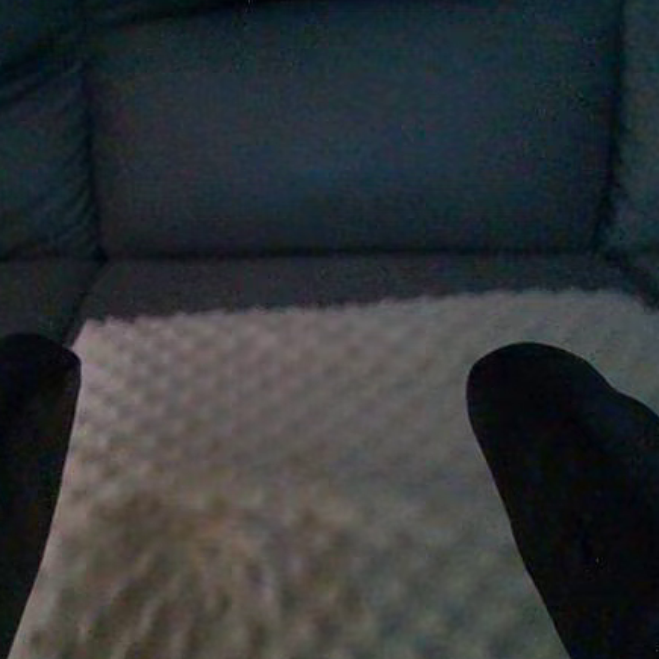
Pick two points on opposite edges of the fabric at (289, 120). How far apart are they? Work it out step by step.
True size ≈ 50.4 cm
Opposite edges: (94, 124), (610, 115)
Size in pixels = √((610 - 94)² + (124 - 115)²) = 516 px
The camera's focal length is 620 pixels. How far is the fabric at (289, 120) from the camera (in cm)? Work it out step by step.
Distance from the camera = focal length · true size / size in pixels = 620 · 50.4 / 516 = 60.6 cm
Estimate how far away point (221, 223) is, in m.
0.626
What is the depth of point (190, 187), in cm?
62.3
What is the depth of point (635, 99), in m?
0.579
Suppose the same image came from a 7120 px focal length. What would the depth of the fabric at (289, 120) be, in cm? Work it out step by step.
Distance from the camera = focal length · true size / size in pixels = 7120 · 50.4 / 516 = 695.4 cm
